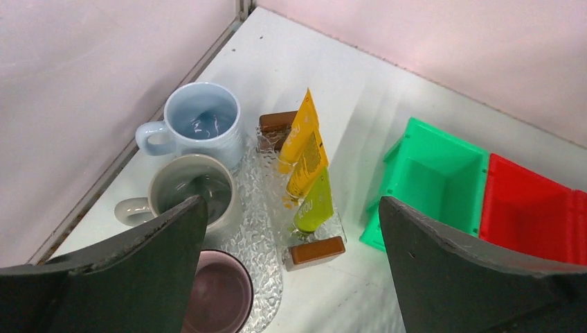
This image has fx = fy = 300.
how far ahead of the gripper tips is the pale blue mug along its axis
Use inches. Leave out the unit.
9.8

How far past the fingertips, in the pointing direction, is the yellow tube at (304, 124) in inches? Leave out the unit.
6.3

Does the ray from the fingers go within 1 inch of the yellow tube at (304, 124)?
no

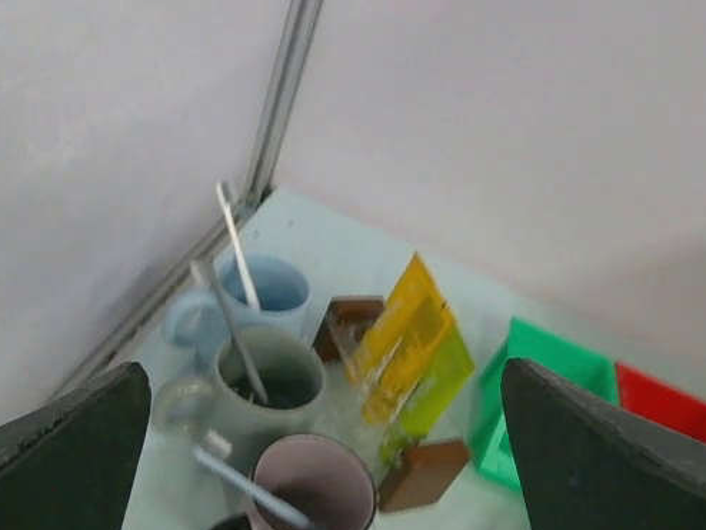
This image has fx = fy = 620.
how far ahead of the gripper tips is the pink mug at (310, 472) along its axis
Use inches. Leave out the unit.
4.6

